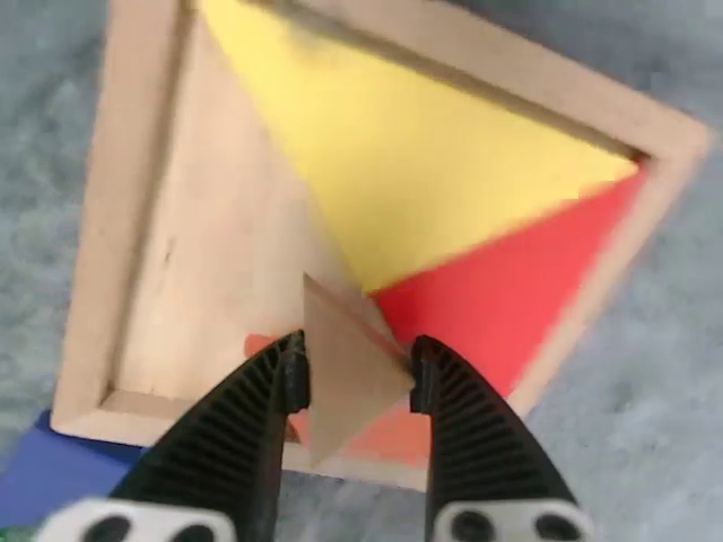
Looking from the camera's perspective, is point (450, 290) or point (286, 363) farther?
point (450, 290)

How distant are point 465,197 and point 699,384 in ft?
0.392

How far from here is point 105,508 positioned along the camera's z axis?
0.240ft

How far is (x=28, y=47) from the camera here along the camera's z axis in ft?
0.322

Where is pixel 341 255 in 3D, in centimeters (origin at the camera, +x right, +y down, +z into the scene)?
(-0.7, -0.4, 12.6)

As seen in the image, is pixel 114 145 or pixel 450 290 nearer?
pixel 114 145

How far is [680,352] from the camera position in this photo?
0.168 meters

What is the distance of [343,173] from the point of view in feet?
0.380

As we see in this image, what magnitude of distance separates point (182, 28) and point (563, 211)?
9.5 centimetres

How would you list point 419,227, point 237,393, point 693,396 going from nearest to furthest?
point 237,393
point 419,227
point 693,396

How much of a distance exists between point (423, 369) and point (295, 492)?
0.082 meters

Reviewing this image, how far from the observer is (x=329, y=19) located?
102 millimetres

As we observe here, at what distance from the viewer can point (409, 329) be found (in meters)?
0.137

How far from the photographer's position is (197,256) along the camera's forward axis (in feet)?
0.392

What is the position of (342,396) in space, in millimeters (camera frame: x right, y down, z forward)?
(-7, 29, 116)

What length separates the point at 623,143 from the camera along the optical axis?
0.406 ft

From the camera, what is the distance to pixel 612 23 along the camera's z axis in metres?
0.118

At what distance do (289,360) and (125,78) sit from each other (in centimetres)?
6.5

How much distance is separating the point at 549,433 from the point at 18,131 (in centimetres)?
17.3

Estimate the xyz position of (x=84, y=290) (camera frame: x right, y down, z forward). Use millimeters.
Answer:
(-64, 4, 114)

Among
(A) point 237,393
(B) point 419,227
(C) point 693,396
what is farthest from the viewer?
(C) point 693,396

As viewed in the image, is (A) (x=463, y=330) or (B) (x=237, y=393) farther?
(A) (x=463, y=330)

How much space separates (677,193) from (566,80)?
1.77 inches
